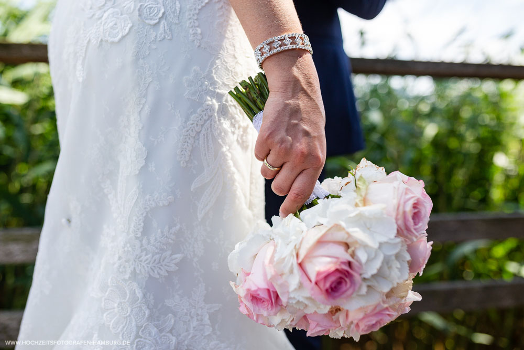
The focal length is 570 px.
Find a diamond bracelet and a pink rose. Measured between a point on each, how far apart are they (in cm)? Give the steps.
Diamond bracelet: pixel (281, 45), depth ≈ 63.8 cm
Pink rose: pixel (328, 265), depth ≈ 54.7 cm
Offset across the image ≈ 23.6 cm
Depth offset = 63.8 - 54.7 = 9.1 cm
Distance = sqrt(offset across the image^2 + depth offset^2) = sqrt(23.6^2 + 9.1^2) = 25.3 cm
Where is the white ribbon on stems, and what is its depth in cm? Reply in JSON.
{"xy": [318, 187], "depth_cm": 67.4}
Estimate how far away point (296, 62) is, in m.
0.644
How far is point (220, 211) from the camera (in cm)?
70.1
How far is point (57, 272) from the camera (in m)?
0.773
